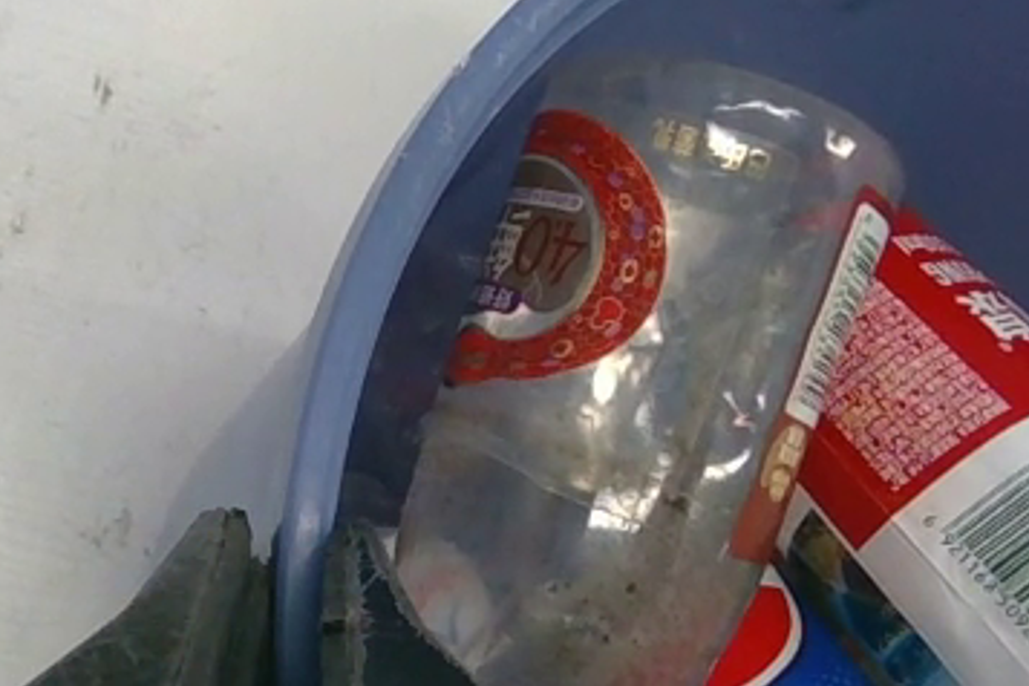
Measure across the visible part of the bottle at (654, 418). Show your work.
Physical span ≈ 5.1 cm
Edges: (453, 345), (794, 470)
Apparent span = √((794 − 453)² + (470 − 345)²) = 363 px
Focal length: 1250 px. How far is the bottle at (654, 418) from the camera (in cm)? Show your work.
Distance from the camera = focal length × physical span ÷ apparent span = 1250 × 5.1 ÷ 363 = 17.6 cm
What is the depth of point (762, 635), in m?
0.209
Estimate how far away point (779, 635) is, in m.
0.209
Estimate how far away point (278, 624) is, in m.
0.128
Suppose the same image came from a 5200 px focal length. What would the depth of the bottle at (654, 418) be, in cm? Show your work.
Distance from the camera = focal length × physical span ÷ apparent span = 5200 × 5.1 ÷ 363 = 73.1 cm
